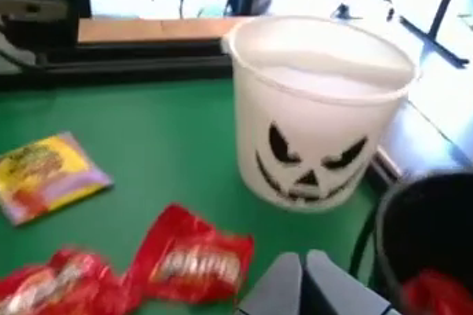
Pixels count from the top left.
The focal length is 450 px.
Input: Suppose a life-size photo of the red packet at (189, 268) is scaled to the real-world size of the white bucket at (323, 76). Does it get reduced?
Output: no
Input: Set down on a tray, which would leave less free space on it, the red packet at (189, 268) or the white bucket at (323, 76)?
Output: the white bucket
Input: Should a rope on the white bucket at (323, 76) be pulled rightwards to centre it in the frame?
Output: no
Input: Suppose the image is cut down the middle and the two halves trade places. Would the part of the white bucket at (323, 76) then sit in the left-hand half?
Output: yes
